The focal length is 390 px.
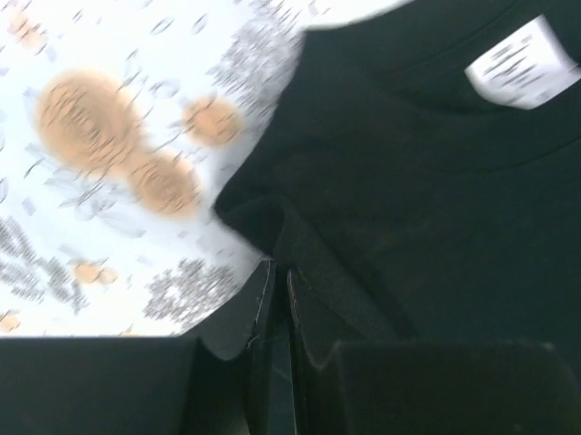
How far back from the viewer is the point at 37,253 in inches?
7.72

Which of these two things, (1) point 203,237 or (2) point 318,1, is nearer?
(2) point 318,1

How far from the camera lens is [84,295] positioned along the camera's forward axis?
0.679ft

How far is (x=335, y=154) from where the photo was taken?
17.1 centimetres

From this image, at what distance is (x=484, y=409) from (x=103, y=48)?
0.584 ft

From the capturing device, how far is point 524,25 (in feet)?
0.513

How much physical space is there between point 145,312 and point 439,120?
0.177 meters

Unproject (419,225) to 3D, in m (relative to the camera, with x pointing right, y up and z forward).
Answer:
(0.061, -0.004, 0.185)

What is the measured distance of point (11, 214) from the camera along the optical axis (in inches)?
7.36

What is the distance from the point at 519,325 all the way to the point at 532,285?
21 mm

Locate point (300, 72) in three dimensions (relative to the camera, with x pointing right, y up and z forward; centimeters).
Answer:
(0.4, 6.0, 16.2)

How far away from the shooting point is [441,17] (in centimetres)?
15.5

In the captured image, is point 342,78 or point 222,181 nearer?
point 342,78

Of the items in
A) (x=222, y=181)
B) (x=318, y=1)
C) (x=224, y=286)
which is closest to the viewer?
(x=318, y=1)

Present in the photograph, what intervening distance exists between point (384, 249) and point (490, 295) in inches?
2.29

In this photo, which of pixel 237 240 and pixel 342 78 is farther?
pixel 237 240

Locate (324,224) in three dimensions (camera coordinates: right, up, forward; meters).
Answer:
(0.015, -0.003, 0.181)

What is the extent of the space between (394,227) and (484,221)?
4.2cm

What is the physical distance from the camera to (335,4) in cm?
15.3

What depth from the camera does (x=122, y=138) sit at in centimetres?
17.3

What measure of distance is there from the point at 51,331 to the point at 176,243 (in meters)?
0.098

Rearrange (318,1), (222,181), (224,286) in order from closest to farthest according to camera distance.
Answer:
(318,1)
(222,181)
(224,286)

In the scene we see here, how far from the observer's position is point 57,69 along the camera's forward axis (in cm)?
16.1
